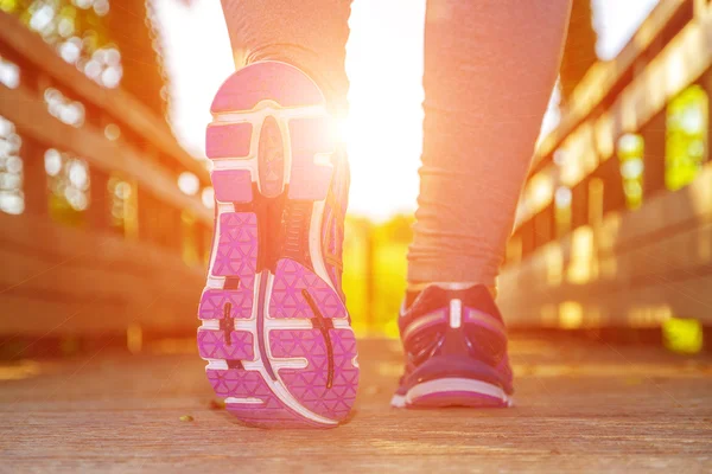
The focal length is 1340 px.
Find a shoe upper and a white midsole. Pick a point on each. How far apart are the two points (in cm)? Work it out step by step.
Shoe upper: at (455, 338), depth ≈ 99.6 cm
White midsole: at (450, 388), depth ≈ 98.3 cm
Gap across the image ≈ 3.6 cm
Depth gap = 99.6 − 98.3 = 1.3 cm
Total distance = √(gap across the image² + depth gap²) = √(3.6² + 1.3²) = 3.8 cm
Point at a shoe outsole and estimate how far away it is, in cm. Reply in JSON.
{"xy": [272, 257], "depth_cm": 89.3}
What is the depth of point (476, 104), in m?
1.002
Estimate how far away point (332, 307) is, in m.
0.886
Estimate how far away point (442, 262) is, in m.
1.013
